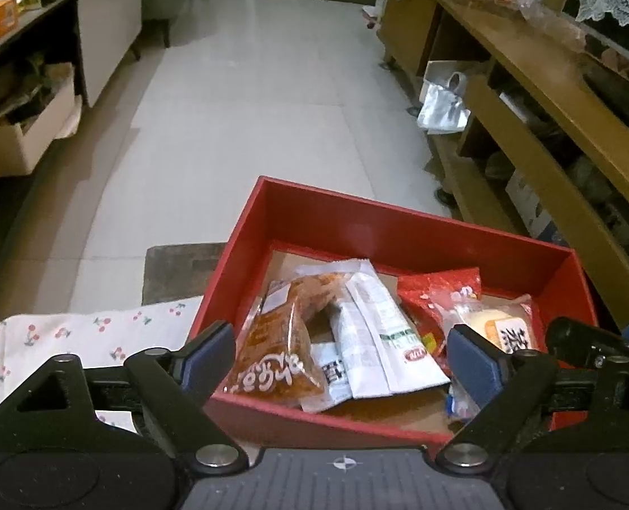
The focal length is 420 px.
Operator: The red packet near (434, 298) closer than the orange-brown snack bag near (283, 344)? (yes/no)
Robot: no
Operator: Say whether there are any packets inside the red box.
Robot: Yes, there are several.
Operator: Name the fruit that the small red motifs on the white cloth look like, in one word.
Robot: Cherries
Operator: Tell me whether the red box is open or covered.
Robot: The red box is open at the top.
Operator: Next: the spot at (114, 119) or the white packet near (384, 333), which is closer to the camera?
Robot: the white packet near (384, 333)
